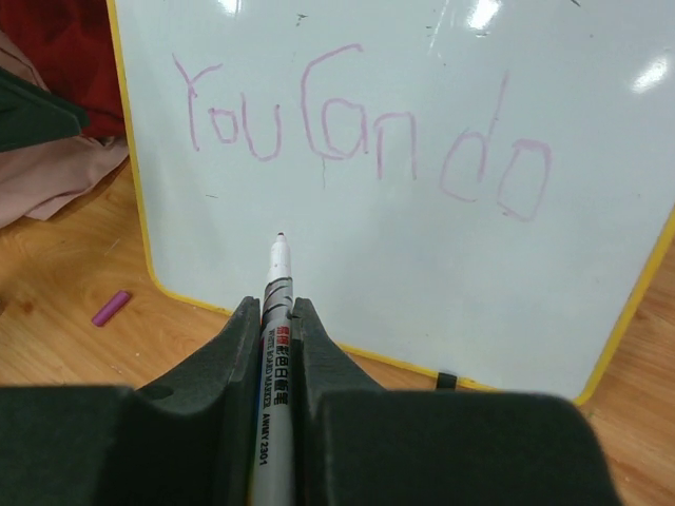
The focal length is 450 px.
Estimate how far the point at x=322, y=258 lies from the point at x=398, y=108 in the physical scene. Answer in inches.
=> 4.5 in
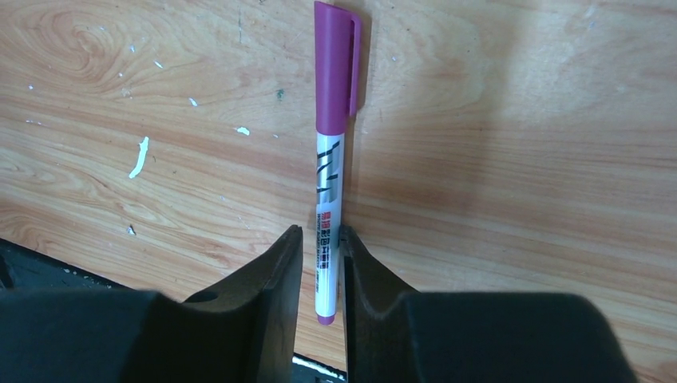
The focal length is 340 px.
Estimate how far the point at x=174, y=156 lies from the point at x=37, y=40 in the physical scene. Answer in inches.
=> 3.4 in
